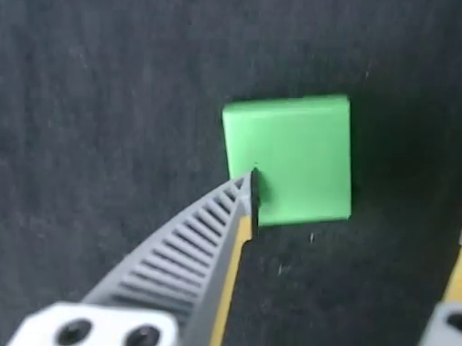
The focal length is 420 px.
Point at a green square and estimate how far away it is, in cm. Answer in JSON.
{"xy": [295, 140], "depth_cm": 10.9}
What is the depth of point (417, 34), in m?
0.105
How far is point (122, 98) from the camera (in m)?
0.109
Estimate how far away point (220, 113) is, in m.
0.113
